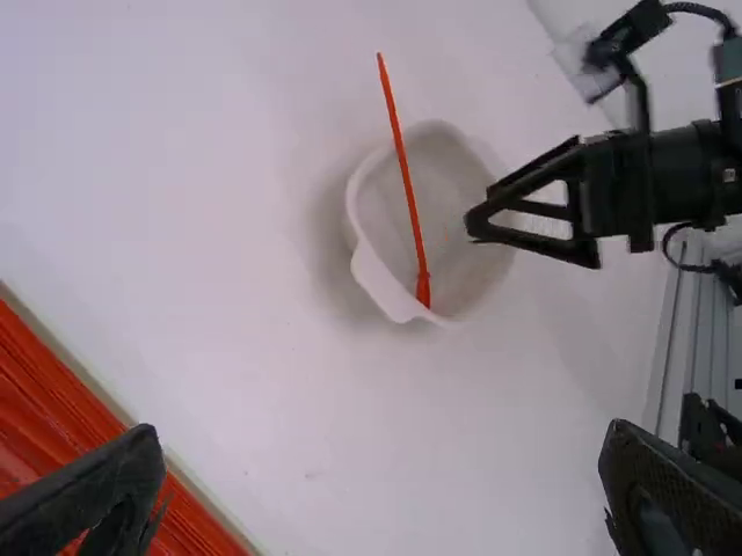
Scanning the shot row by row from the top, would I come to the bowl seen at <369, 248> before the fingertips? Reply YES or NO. YES.
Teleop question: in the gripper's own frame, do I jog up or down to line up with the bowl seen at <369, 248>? You'd move down.
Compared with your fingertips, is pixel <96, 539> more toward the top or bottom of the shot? Pixel <96, 539> is closer to the bottom edge than the fingertips.
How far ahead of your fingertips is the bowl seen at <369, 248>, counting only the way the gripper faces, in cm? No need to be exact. 21 centimetres ahead.
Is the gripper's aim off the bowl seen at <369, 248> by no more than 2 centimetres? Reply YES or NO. NO
